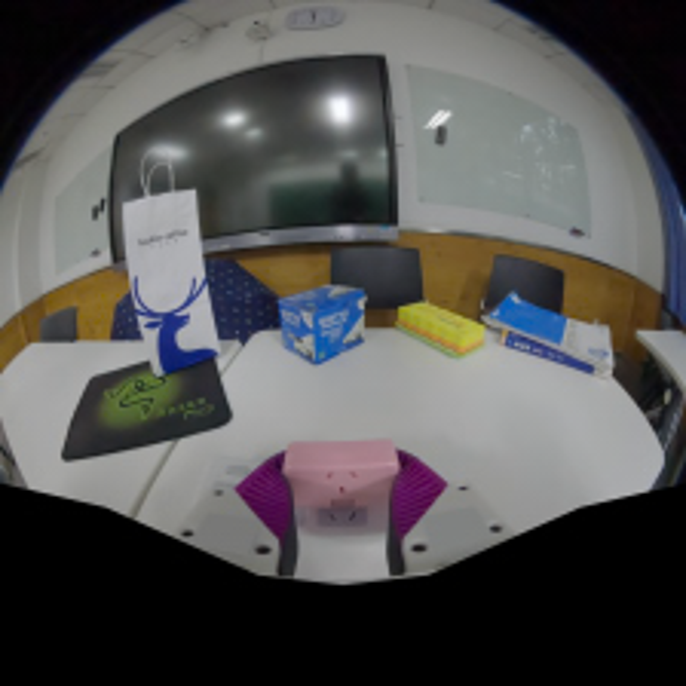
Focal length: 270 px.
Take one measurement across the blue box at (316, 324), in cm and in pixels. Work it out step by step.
Actual size: about 13.0 cm
Edge pixels: (283, 324), (362, 324)
Size in the image = 362 - 283 = 79 px
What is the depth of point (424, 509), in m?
0.086
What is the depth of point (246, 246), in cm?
127.2
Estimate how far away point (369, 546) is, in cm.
15.6
